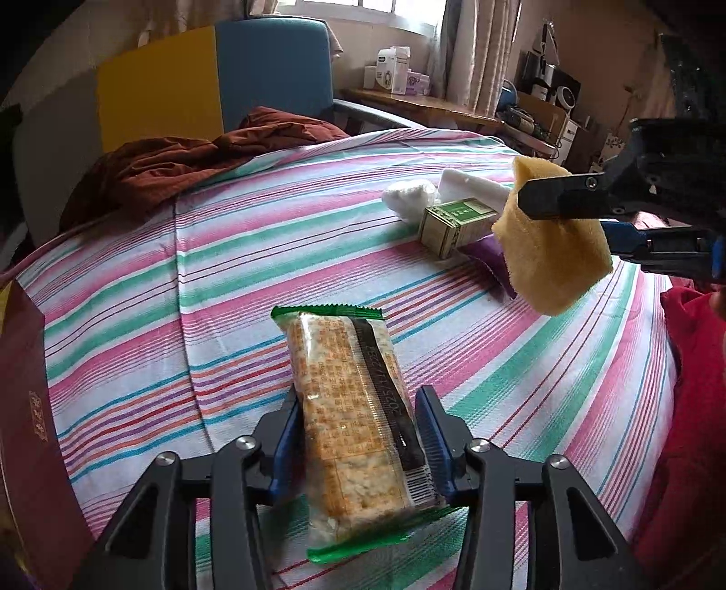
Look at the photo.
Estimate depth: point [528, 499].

6.1 centimetres

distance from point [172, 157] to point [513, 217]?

33.0 centimetres

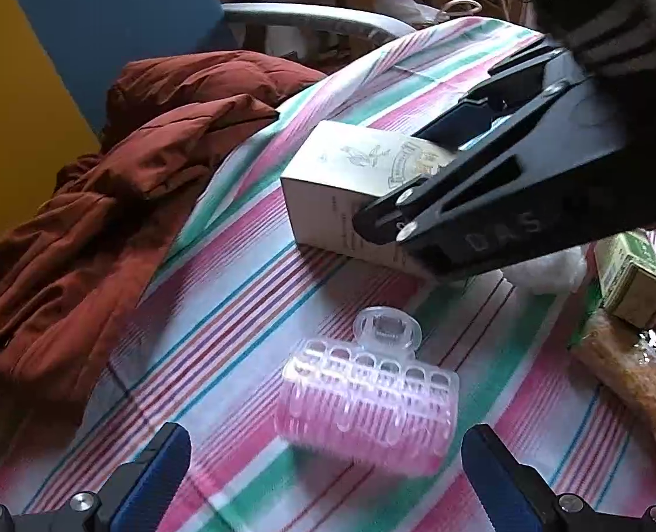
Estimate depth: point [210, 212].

21.3 centimetres

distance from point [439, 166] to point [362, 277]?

6.9 centimetres

